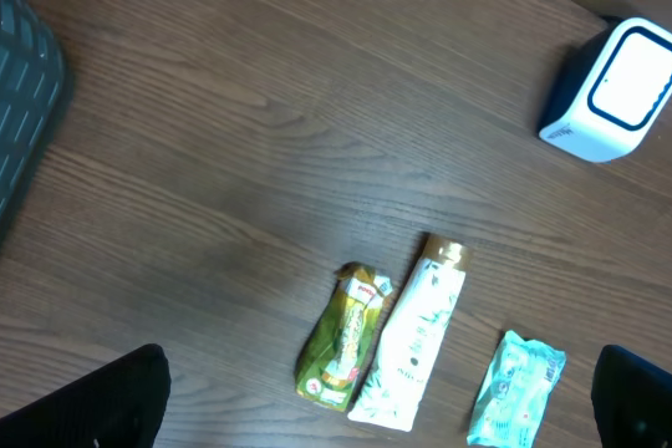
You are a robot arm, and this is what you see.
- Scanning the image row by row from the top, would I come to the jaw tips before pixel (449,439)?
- Yes.
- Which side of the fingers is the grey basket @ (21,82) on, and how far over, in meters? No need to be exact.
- Close to 0.26 meters left.
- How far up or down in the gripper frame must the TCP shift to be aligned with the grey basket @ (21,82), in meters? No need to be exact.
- Move the gripper 0.04 meters up.
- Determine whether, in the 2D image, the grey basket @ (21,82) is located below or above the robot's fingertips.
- The grey basket @ (21,82) appears above the robot's fingertips in the 2D image.
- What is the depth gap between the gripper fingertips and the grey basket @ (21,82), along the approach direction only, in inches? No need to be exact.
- I'd say 10 inches.
